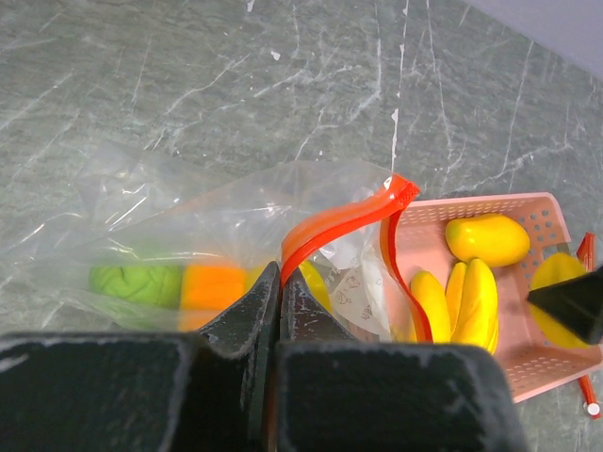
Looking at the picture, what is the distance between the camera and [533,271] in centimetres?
47.7

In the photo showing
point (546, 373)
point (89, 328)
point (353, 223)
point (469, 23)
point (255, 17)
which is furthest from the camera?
point (469, 23)

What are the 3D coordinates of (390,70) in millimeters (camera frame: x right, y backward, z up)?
(127, -519, 224)

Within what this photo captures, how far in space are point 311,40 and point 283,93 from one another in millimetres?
96

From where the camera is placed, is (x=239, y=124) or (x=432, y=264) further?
(x=432, y=264)

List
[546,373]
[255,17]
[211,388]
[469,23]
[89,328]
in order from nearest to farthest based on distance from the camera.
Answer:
[211,388]
[89,328]
[546,373]
[255,17]
[469,23]

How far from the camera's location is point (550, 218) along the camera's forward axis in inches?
17.87

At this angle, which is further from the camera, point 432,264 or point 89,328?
point 432,264

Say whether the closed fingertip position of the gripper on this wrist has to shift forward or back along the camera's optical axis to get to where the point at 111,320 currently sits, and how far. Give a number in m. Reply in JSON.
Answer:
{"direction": "forward", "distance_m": 0.170}

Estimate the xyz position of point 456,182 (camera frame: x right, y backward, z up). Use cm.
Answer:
(21.8, -51.4, 6.5)

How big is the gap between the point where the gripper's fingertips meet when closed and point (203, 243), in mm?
219

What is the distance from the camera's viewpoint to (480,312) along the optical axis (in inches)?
15.28

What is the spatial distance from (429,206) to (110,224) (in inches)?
12.39

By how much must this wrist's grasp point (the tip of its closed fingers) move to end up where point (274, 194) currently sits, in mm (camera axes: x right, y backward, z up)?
(-29, -244, 55)

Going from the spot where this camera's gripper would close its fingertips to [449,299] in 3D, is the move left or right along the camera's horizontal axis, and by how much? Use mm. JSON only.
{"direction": "right", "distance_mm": 172}

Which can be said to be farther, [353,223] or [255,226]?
[255,226]

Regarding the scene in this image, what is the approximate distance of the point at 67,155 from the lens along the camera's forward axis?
33.9cm

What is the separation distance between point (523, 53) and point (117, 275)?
741 millimetres

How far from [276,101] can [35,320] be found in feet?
1.068

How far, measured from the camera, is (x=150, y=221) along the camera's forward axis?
0.351m

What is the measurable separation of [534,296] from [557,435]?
8.99 inches

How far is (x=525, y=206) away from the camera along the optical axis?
47.0 cm

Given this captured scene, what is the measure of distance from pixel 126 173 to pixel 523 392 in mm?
445

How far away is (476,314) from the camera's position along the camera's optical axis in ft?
1.277

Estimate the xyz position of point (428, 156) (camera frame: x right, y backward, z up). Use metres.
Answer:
(0.175, -0.505, 0.098)

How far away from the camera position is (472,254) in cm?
43.4

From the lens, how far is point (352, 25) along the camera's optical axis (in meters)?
0.513
